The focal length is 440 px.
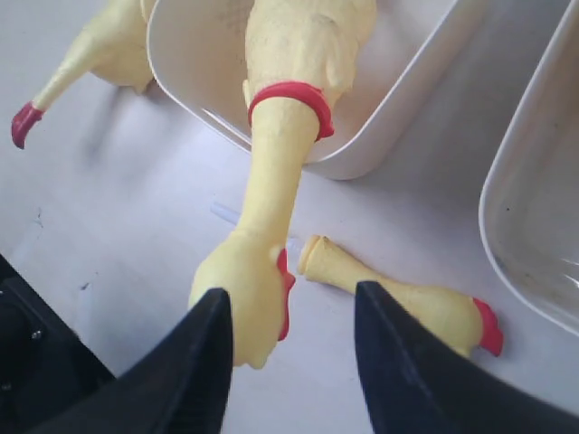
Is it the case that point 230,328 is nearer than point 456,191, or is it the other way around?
point 230,328

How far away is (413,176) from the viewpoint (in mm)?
375

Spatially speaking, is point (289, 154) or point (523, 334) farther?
point (523, 334)

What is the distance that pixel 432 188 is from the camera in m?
0.369

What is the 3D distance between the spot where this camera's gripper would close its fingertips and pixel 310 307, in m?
0.282

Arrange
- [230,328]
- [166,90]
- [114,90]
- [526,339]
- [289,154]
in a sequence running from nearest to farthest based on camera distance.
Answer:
[230,328], [289,154], [166,90], [526,339], [114,90]

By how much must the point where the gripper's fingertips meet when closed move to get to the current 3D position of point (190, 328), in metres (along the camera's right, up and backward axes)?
(-0.022, 0.007, 0.027)

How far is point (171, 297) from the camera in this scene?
44.6cm

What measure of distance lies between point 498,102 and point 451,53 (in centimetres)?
5.5

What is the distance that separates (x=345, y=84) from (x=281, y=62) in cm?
4.2

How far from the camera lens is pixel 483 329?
12.83 inches

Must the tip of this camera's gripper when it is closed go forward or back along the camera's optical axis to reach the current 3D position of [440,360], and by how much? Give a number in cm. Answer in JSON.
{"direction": "back", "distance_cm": 4.1}

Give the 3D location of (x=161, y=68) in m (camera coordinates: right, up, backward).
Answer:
(-0.087, 0.089, -0.307)

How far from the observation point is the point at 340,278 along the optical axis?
1.188ft

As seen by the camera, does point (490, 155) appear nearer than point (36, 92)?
Yes

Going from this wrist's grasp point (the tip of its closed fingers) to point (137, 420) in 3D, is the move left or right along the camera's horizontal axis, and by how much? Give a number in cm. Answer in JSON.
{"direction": "left", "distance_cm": 2.3}

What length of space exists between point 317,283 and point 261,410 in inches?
4.98

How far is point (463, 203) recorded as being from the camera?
0.359m

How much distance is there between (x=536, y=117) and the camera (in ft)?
1.126

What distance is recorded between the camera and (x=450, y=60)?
35.8cm

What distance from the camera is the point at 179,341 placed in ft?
0.291

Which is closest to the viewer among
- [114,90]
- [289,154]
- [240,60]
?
[289,154]

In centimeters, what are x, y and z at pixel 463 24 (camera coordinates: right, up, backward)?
(11.9, 11.8, -30.5)

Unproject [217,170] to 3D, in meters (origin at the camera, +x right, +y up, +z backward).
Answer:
(-0.070, 0.028, -0.441)

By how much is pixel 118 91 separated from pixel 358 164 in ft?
1.009

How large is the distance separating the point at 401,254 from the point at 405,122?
10.9 cm

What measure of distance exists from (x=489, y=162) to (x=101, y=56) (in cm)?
34.4
